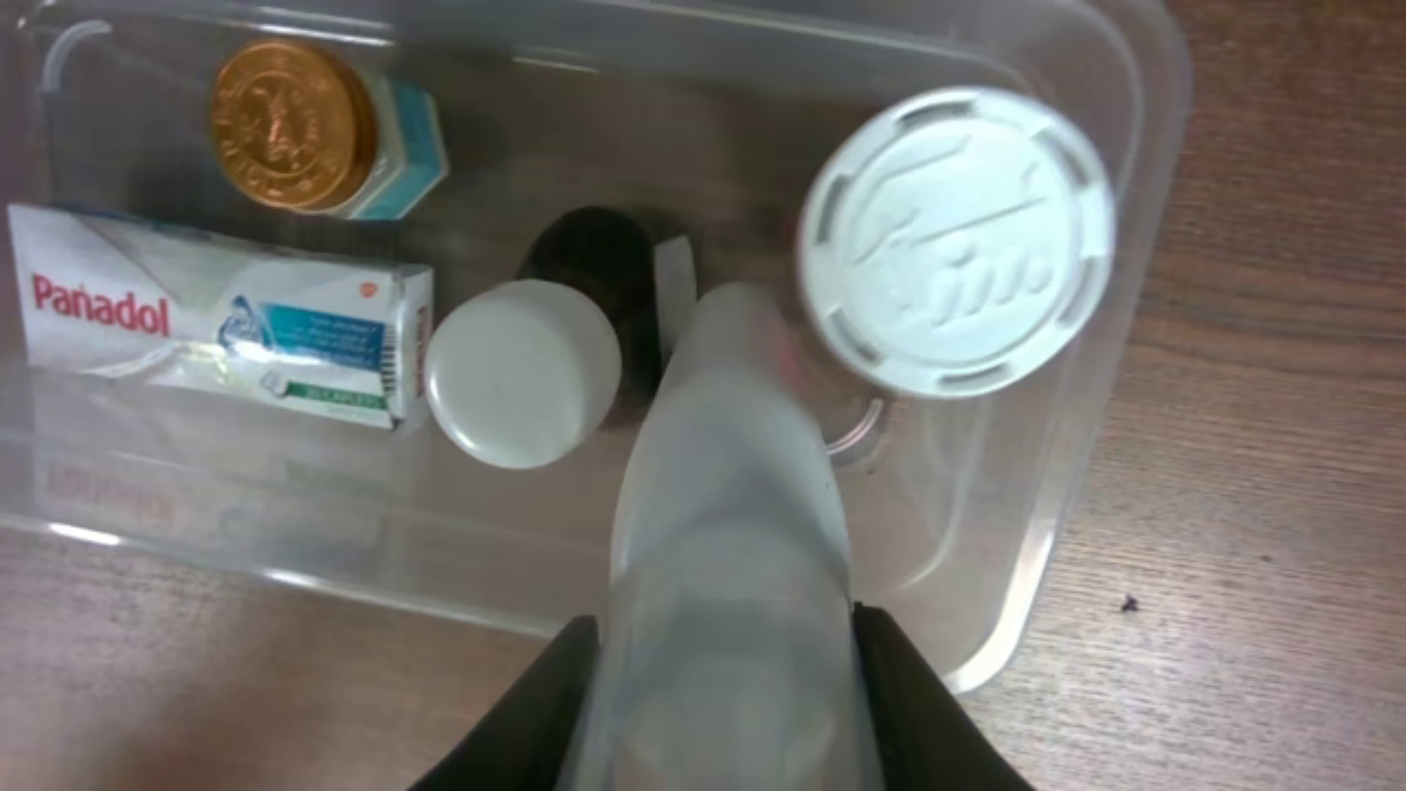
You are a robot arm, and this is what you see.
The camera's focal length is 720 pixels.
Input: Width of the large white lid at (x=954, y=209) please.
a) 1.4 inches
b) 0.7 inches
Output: a
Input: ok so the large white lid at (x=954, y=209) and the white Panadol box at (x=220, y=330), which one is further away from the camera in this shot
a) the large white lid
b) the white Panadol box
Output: b
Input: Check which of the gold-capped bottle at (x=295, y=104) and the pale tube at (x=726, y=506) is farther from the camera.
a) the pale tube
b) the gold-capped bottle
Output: b
